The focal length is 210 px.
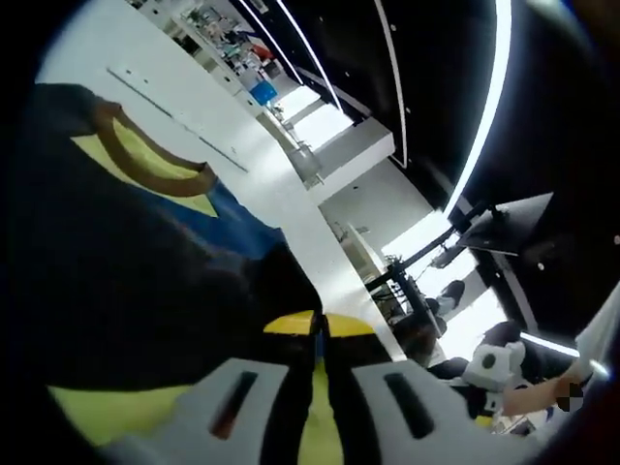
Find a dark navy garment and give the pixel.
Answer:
(127,281)

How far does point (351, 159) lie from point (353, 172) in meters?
0.43

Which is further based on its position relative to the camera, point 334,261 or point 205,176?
point 334,261

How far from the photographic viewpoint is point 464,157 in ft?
8.43

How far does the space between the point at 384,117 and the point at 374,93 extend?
2.170 ft

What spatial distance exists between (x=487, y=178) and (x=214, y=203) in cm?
358.4

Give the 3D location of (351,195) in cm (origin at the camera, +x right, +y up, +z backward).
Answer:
(86.4, 81.9, -520.7)

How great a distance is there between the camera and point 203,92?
1.137 ft

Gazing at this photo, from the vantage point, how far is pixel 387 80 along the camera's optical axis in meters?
2.81

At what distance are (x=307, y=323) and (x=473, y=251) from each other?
5251mm

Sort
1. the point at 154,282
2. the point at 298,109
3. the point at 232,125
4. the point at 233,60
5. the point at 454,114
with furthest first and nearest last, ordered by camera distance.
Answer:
the point at 298,109 > the point at 233,60 > the point at 454,114 > the point at 232,125 > the point at 154,282

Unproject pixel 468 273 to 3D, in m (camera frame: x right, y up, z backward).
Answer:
(3.525, -1.096, -3.738)

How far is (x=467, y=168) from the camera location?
225.1cm

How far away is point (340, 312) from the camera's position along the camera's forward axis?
0.968 feet

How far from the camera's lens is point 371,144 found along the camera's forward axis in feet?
13.43

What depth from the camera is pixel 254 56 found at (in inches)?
159.91

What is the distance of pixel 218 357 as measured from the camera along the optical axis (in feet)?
0.28

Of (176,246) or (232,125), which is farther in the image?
(232,125)
